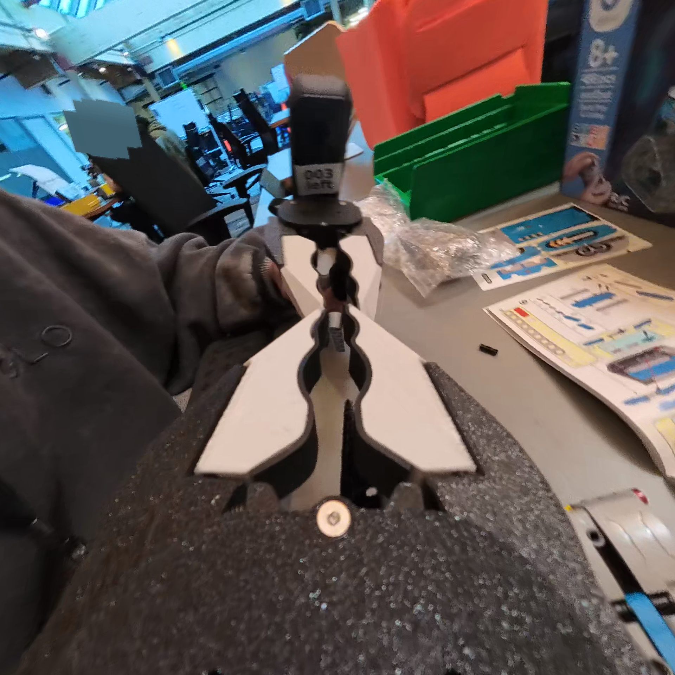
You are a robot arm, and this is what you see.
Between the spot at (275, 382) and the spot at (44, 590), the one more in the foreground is the spot at (275, 382).
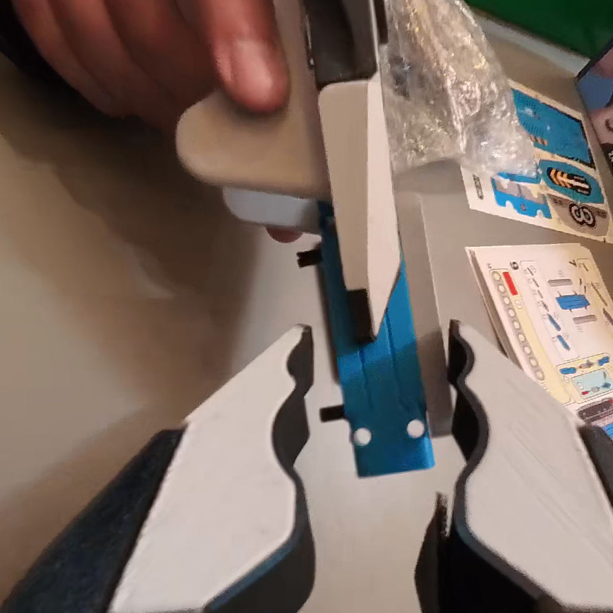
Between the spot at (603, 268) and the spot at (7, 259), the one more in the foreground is the spot at (7, 259).
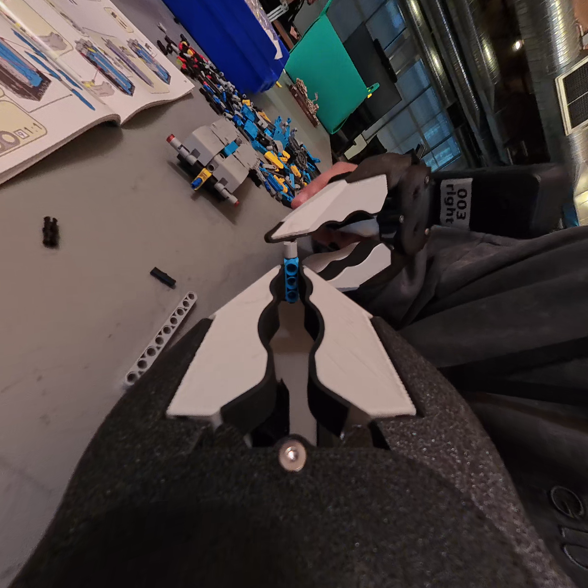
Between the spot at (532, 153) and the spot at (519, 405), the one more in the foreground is the spot at (519, 405).
